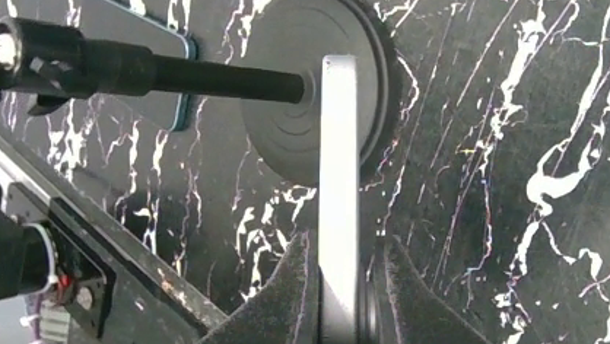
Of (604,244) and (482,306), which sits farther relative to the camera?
(482,306)

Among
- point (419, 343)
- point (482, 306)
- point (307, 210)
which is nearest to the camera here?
point (419, 343)

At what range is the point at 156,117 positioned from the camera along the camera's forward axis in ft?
1.565

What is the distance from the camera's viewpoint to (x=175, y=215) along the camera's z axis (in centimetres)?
47.9

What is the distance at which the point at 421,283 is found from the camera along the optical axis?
0.357 ft

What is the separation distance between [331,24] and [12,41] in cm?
16.3

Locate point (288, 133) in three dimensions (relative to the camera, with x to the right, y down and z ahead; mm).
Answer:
(-9, -22, 363)

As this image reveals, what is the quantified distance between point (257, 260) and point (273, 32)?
148 millimetres

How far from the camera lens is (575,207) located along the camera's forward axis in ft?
0.877

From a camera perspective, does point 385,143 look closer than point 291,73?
Yes

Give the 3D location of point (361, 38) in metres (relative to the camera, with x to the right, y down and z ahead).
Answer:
(0.030, -0.070, 0.330)

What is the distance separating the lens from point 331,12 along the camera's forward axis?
33.5cm

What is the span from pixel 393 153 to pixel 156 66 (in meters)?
0.128

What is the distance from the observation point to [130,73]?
26.4 centimetres

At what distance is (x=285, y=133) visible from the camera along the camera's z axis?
36.5 cm

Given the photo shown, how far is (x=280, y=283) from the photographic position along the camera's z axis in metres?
0.110

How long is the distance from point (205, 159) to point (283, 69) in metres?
0.114

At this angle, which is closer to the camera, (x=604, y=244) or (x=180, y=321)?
(x=604, y=244)

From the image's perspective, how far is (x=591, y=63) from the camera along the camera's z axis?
0.258 metres

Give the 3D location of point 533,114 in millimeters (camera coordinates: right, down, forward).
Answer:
(103, -26, 277)

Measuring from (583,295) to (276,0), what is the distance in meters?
0.242

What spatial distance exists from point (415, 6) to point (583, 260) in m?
0.148

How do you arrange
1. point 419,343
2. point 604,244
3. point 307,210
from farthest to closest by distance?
point 307,210, point 604,244, point 419,343
